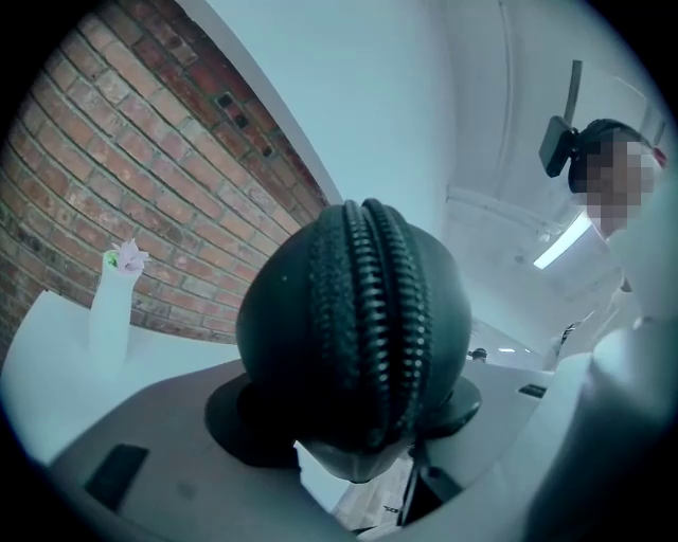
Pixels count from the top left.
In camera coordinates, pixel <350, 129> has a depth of 16 inches.
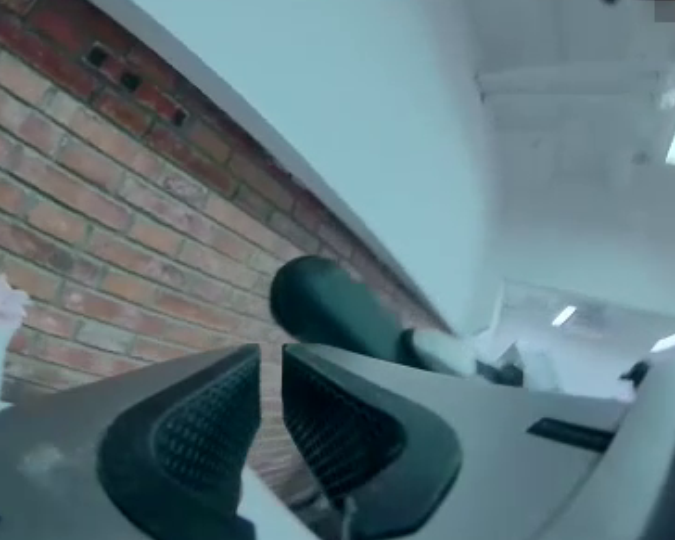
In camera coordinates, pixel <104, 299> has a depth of 17 inches.
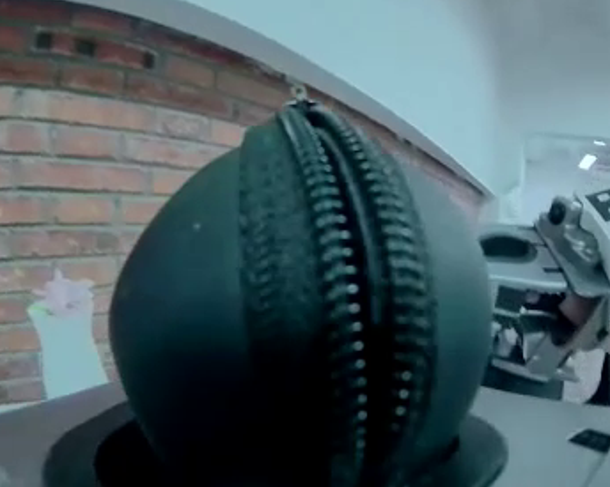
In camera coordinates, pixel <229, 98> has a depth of 21 inches.
